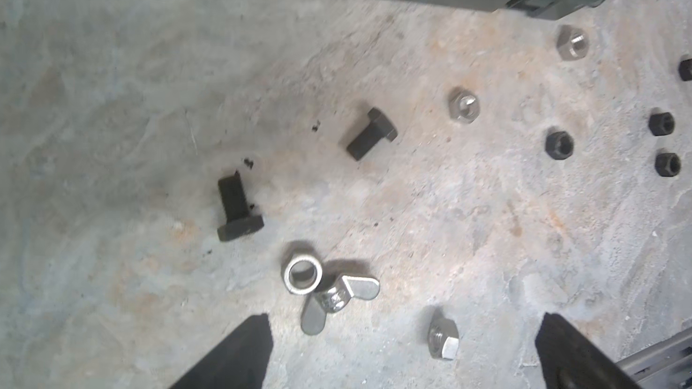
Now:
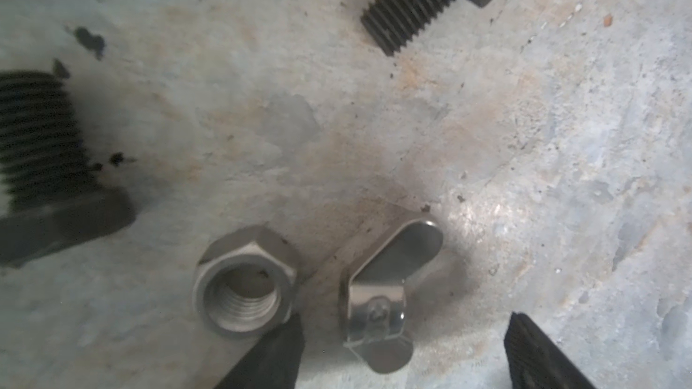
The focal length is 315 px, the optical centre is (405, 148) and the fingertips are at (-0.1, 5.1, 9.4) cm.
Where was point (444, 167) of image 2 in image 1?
[383, 205]
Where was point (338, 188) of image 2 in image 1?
[337, 216]
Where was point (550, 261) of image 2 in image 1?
[439, 250]
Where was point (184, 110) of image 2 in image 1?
[278, 186]
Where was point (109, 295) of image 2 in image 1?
[241, 266]
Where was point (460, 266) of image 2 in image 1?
[394, 253]
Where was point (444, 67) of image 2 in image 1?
[380, 163]
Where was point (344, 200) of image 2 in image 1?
[340, 221]
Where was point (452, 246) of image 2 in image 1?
[389, 242]
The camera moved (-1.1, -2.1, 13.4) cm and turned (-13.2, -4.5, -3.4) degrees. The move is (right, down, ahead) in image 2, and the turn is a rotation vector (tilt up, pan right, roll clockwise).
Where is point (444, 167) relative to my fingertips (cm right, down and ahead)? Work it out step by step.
In image 1: (383, 205)
Lens distortion: small
Corrected for the turn = (383, 205) rotated by (13.2, 4.5, 3.4) degrees = (407, 131)
Parallax in x = 407 - 444 = -37 px
Pixels from centre = 407 - 405 = 2 px
Depth = (focal length * move right - pixels from centre * move ahead) / parallax = (315 * (-1.1) - 2 * 13.4) / (-37) = (-346.5 - 26.8) / (-37) = -373.3 / (-37) = 10.1 cm
Right of the camera = (x - centre x) * depth / focal length = (444 - 405) * 10.1 / 315 = 1.3 cm
Down from the camera = (y - centre y) * depth / focal length = (167 - 148) * 10.1 / 315 = 0.6 cm
From the fingertips = (right, down, depth) - fingertips = (1.3, 0.6, 10.1) - (-0.1, 5.1, 9.4) = (1.4, -4.5, 0.7) cm
Would closing now pinch that exact spot? no
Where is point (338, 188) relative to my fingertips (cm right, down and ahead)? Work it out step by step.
In image 1: (337, 216)
Lens distortion: small, but non-square pixels can throw off triangulation
Depth by eye ~ 9.3 cm
Right of the camera = (x - centre x) * depth / focal length = (338 - 405) * 9.3 / 315 = -2.0 cm
Down from the camera = (y - centre y) * depth / focal length = (188 - 148) * 9.3 / 315 = 1.2 cm
From the fingertips = (right, down, depth) - fingertips = (-2.0, 1.2, 9.3) - (-0.1, 5.1, 9.4) = (-1.9, -3.9, -0.1) cm
Would closing now pinch that exact spot? no
